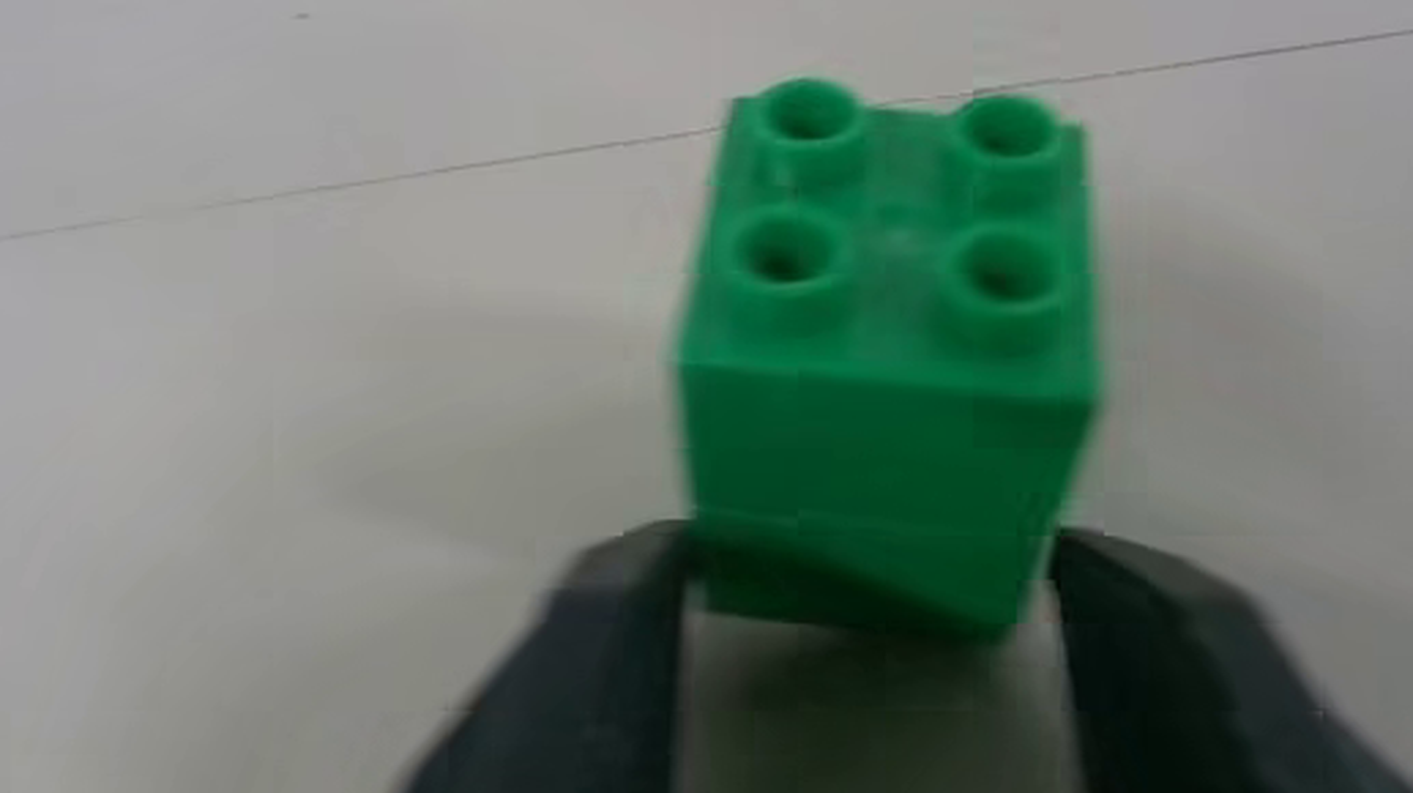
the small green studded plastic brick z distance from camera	8.0 centimeters
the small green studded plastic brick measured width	3.1 centimeters
